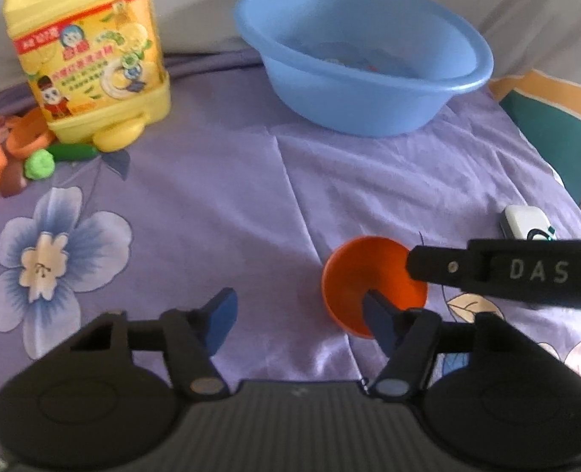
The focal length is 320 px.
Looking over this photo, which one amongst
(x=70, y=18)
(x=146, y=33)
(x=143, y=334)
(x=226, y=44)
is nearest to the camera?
(x=143, y=334)

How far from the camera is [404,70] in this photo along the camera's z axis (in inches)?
14.17

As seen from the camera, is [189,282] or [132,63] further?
[132,63]

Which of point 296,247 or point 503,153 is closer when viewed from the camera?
point 296,247

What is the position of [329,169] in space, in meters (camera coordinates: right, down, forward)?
(0.034, -0.058, 0.271)

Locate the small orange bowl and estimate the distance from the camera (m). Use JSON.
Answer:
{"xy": [355, 281], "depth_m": 0.197}

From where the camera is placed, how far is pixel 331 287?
189 millimetres

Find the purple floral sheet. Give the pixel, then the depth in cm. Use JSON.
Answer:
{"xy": [228, 217], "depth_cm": 24.4}

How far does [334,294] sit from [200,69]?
1.061 feet

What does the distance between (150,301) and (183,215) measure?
2.95 inches

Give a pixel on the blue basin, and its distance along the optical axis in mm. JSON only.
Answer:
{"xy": [363, 55], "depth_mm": 371}

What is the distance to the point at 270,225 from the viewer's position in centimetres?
24.1

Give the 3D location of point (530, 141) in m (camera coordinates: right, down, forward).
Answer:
(0.400, -0.151, 0.395)

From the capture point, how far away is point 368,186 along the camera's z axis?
26.3cm

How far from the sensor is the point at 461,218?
24.8 cm

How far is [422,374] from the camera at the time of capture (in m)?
0.07

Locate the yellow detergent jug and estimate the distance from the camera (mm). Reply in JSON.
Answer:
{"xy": [87, 51], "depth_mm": 204}

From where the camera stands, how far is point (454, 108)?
1.107ft

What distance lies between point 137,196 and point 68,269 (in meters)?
0.09

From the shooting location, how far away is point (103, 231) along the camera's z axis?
0.766ft

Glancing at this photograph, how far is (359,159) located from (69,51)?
293 mm
